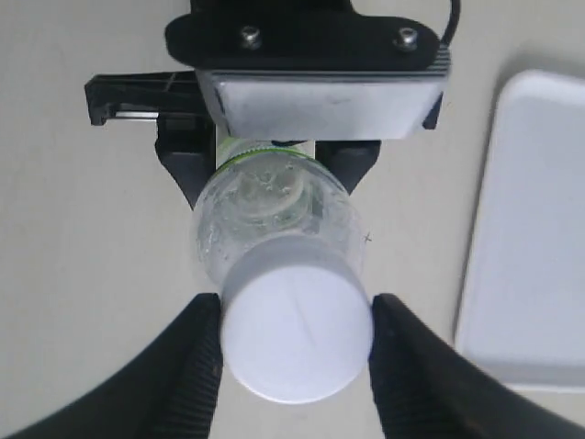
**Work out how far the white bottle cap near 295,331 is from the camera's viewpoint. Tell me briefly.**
Somewhere near 0.100 m.

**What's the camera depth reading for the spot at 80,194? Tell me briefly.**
Its depth is about 0.316 m.

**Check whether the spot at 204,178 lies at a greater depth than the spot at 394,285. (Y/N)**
N

